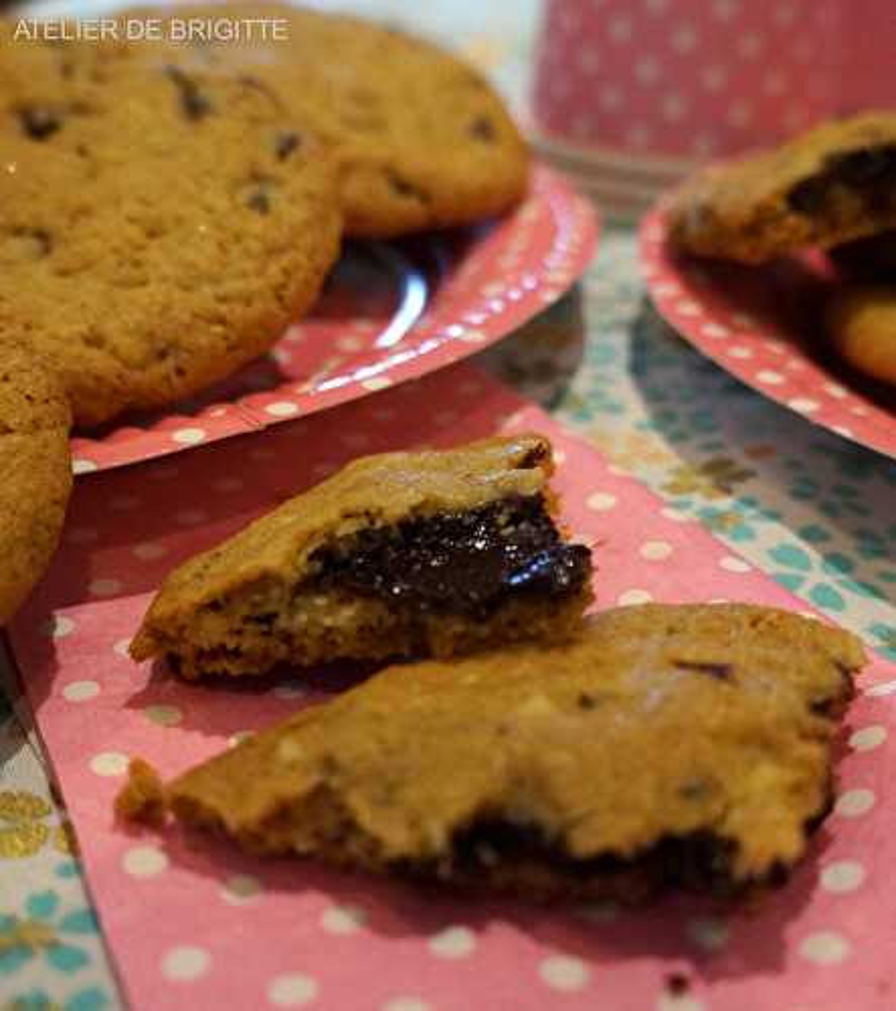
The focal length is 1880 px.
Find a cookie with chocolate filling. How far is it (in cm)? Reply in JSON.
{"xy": [557, 763], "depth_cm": 20.5}
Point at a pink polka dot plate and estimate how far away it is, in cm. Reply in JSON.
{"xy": [385, 324], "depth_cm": 33.0}
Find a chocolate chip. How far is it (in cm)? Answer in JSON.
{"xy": [704, 668], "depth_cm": 21.9}
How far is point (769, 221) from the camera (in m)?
0.306
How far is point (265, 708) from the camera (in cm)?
23.5
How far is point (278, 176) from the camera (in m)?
0.296
